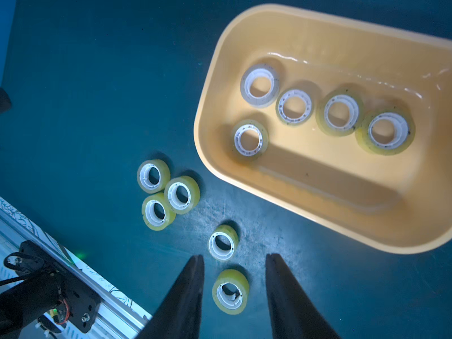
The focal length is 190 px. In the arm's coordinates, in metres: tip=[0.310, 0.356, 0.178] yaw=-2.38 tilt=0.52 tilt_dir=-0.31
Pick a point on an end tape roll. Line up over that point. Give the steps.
End tape roll: pixel (154, 221)
Where the gripper would land: (262, 203)
Gap right in the image: about -0.158 m
Gap up in the image: about -0.033 m
Image right, in the arm's axes = (cos(yaw), sin(yaw)) = (cos(-2.38), sin(-2.38)) = (-0.724, -0.690)
Image up, in the arm's axes = (-sin(yaw), cos(yaw)) = (0.690, -0.724)
Move = gap right * image right + gap up * image up = -0.158 * (-0.724, -0.690) + (-0.033) * (0.690, -0.724) = (0.092, 0.133) m
Target = tip + move = (0.310, 0.356) + (0.092, 0.133) = (0.402, 0.489) m
Length of the move = sqrt(0.092^2 + 0.133^2) = 0.162 m
Already lined up (within 0.02 m)? 0.162 >= 0.02, so no
